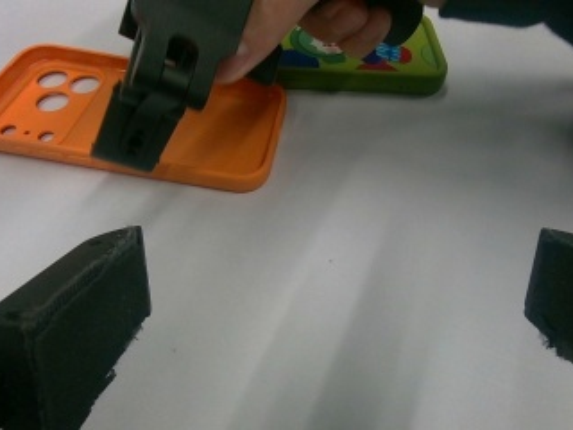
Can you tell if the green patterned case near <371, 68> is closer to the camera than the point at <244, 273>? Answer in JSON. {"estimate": false}
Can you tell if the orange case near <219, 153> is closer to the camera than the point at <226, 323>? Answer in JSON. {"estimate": false}
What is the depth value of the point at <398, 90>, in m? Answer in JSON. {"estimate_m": 0.234}
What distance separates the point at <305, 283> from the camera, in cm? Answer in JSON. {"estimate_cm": 16.5}
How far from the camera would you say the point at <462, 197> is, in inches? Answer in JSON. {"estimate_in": 7.6}
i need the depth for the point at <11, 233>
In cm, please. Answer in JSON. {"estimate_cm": 17.5}
